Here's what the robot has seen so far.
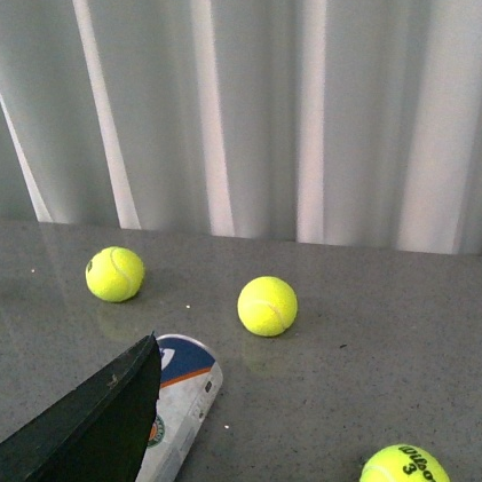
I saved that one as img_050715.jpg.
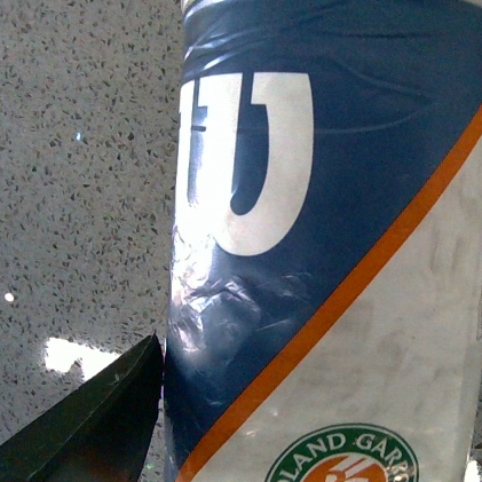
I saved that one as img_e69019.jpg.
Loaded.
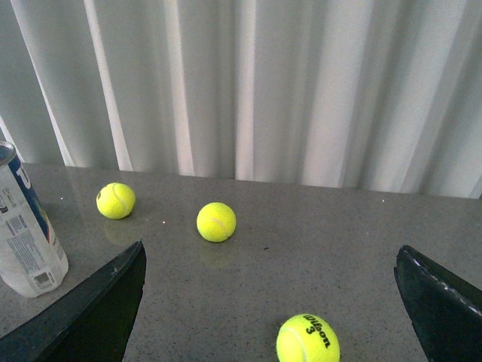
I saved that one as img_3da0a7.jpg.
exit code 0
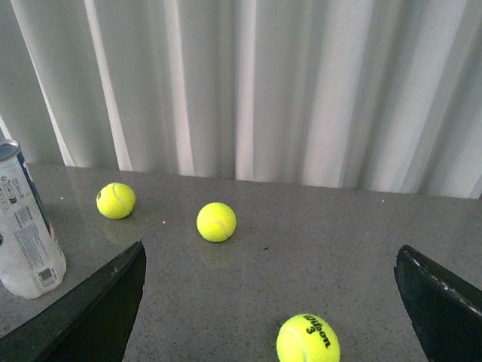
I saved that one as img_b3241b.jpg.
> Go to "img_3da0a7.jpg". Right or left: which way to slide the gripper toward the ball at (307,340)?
Right, that's it.
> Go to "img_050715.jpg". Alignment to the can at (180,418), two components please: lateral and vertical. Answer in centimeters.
Slide 11.0 centimeters left and 22.8 centimeters down.
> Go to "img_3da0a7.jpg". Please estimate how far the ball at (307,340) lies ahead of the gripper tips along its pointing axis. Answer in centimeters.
Something like 10.9 centimeters.
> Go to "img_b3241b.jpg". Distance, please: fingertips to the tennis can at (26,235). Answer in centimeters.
About 38.3 centimeters straight-line.
